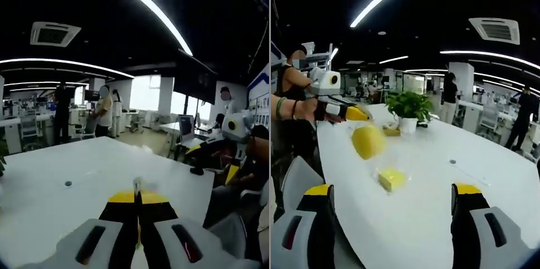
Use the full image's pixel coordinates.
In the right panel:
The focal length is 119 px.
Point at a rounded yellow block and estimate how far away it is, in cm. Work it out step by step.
Location: (368, 141)
Edge pixels: (362, 127), (376, 155)
Size in pixels = √((376 − 362)² + (155 − 127)²) = 31 px
Physical size ≈ 7.0 cm
Distance = focal length × physical size / size in pixels = 119 × 7.0 / 31 = 26.9 cm
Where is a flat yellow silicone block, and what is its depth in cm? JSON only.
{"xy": [392, 179], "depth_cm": 43.5}
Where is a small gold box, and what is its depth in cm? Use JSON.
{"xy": [392, 131], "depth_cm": 86.6}
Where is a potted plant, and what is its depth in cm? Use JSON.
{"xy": [409, 107], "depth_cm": 78.8}
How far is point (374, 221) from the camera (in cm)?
30.1
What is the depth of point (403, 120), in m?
0.875
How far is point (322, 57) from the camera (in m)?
1.671
